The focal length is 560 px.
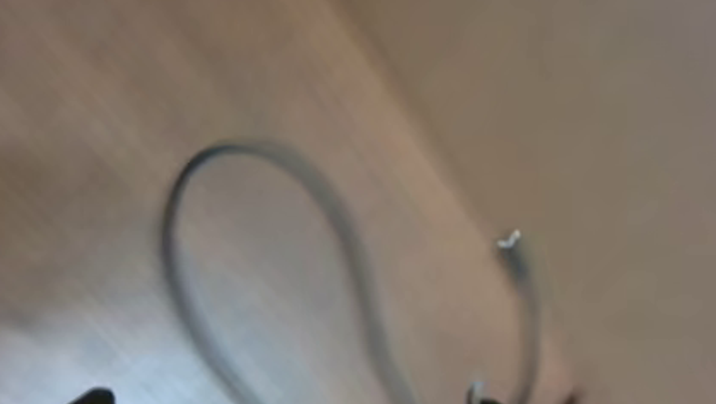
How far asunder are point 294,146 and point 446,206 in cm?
12.1

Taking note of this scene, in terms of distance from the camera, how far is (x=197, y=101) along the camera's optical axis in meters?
0.291

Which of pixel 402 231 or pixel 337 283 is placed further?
pixel 402 231

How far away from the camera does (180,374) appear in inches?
10.55

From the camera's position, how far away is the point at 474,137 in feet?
1.256

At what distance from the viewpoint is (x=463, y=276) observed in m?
0.388

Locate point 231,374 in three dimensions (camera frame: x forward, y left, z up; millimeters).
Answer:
(284, 67, -90)

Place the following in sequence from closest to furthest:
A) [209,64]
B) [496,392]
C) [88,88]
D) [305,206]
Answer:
[88,88] → [209,64] → [305,206] → [496,392]

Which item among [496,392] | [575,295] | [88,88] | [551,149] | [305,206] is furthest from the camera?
[575,295]

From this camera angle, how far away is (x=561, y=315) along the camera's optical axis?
443 mm

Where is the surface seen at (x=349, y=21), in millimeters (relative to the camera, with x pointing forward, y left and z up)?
(357, 6, 114)

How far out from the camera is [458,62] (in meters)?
0.350

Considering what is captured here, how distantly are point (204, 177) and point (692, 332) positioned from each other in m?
0.333

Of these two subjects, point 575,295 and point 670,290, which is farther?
point 575,295

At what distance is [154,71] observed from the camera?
0.279m

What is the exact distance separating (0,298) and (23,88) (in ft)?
0.316

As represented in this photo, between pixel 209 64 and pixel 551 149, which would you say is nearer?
pixel 209 64

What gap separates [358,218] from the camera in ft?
1.123

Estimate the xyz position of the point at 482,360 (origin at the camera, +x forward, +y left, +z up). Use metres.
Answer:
(0.389, -0.085, -0.109)

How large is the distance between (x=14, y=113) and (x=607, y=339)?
42.9 centimetres

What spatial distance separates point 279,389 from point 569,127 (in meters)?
0.223

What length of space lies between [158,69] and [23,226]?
10.3 cm

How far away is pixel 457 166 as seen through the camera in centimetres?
39.6
